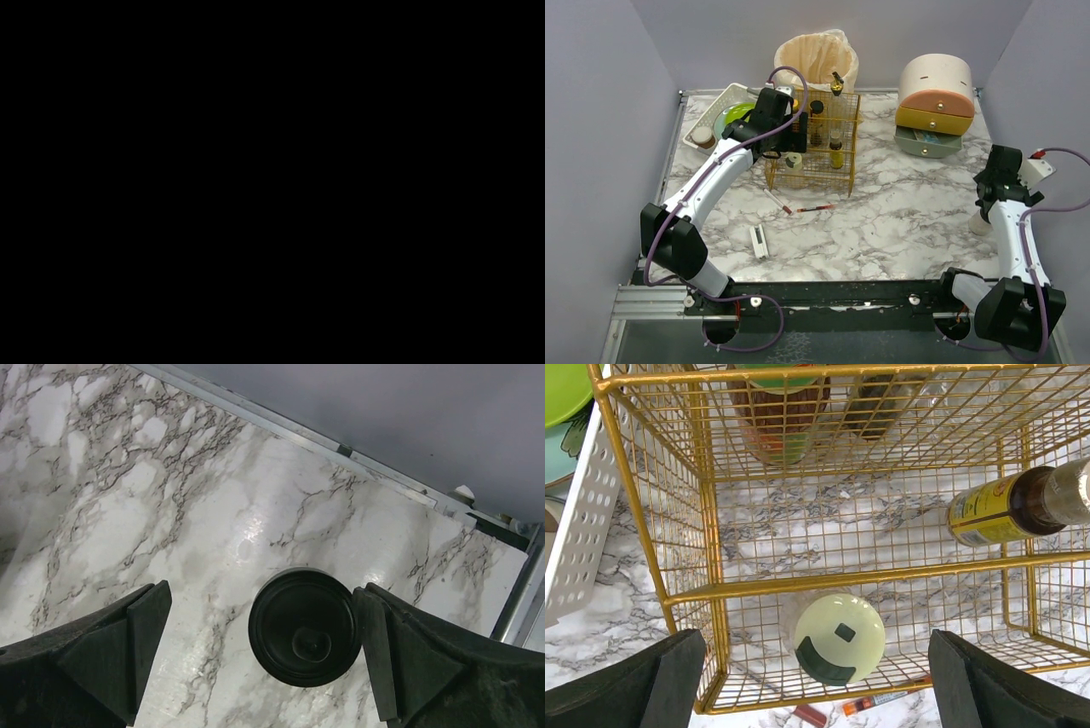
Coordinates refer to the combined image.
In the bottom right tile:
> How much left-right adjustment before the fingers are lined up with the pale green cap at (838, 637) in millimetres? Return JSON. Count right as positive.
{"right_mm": 9}
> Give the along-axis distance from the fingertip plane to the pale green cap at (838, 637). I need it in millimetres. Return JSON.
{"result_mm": 29}
